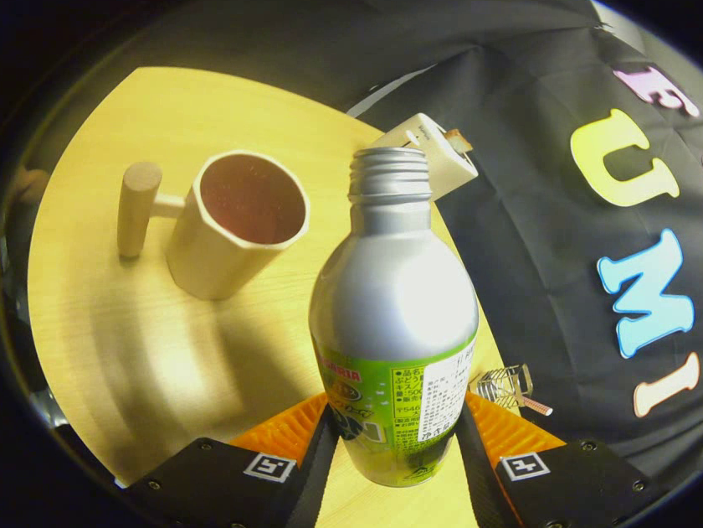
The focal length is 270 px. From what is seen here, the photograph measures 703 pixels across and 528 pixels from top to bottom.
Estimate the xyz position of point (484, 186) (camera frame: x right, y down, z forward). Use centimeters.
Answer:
(36.3, -26.0, 67.8)

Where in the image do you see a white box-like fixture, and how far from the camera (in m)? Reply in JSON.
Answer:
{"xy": [442, 149], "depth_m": 0.453}

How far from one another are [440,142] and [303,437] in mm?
533

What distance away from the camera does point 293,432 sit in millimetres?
95

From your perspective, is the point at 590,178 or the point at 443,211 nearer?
the point at 590,178

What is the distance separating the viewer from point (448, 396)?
0.085 meters

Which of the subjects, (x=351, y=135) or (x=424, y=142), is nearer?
(x=424, y=142)

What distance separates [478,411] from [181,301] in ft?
0.869

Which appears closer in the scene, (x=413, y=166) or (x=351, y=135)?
(x=413, y=166)

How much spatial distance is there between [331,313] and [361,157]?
5.8cm

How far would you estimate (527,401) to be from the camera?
30.7 centimetres

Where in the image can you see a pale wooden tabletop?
(131, 343)

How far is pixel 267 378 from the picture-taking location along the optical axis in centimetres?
23.3

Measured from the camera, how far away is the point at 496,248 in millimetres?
666

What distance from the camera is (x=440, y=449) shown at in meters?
0.101

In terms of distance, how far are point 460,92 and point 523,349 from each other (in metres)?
0.954

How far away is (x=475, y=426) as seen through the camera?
0.089m

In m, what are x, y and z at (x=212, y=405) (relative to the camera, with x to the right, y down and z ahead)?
(-0.131, 0.135, 0.188)

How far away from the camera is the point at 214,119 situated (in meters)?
0.399
